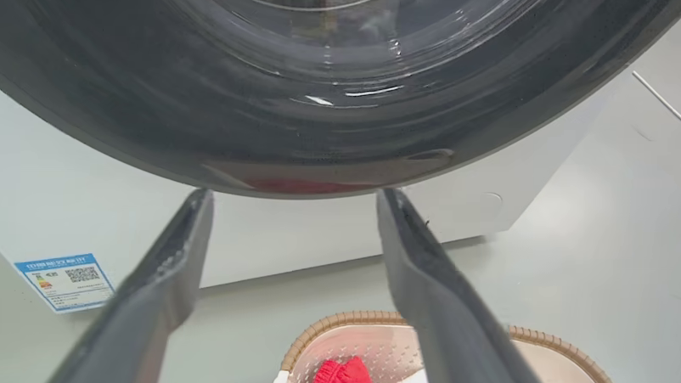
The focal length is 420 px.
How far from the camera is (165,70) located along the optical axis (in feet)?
0.856

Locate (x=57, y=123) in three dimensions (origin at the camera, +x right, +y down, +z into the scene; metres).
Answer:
(-0.195, -0.047, 0.265)

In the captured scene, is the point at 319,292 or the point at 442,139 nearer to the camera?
the point at 442,139

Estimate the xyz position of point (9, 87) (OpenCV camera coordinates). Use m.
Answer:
(-0.206, -0.065, 0.234)

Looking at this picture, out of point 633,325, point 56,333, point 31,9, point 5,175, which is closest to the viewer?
point 31,9

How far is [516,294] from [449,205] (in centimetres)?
21.4

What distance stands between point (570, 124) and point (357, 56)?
0.901 feet

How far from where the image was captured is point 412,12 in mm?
317

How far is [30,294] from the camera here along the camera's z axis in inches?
17.65

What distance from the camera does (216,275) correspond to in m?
0.496

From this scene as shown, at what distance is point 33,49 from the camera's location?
0.713ft

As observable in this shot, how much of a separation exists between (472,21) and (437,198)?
0.227 meters

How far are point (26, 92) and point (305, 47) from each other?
188 millimetres

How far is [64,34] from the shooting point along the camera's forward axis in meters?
0.220

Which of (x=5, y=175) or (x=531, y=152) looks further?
(x=531, y=152)

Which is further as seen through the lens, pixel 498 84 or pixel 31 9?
pixel 498 84

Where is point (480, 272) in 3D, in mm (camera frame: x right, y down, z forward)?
(208, 121, 647)

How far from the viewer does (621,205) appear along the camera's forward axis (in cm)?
83.2

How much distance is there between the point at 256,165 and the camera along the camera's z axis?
1.074ft

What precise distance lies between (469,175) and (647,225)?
0.540m

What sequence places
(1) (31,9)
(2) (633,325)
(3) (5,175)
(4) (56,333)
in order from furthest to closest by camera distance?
(2) (633,325)
(4) (56,333)
(3) (5,175)
(1) (31,9)

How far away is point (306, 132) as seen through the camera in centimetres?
32.2

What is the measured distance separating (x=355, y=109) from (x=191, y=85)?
0.410ft
